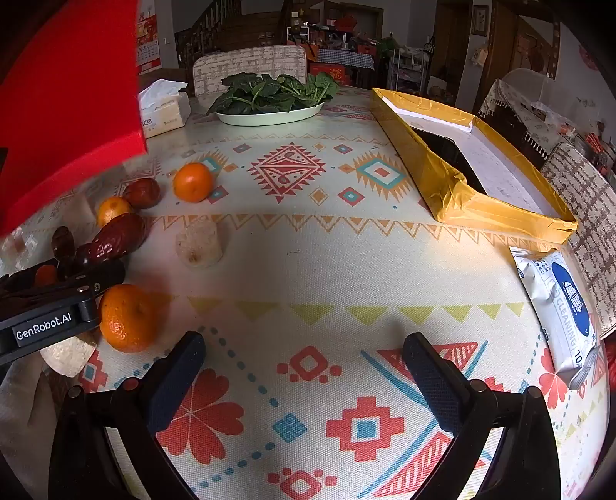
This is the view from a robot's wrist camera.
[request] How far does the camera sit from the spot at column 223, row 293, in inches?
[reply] 5.2 inches
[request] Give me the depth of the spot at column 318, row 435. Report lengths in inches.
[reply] 3.4 inches
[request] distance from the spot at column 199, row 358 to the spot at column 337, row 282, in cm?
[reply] 8.6 centimetres
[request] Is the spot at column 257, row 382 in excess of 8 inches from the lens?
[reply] No
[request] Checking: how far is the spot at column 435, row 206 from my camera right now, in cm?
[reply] 16.4 centimetres
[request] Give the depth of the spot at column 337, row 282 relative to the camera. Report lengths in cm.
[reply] 13.6 centimetres
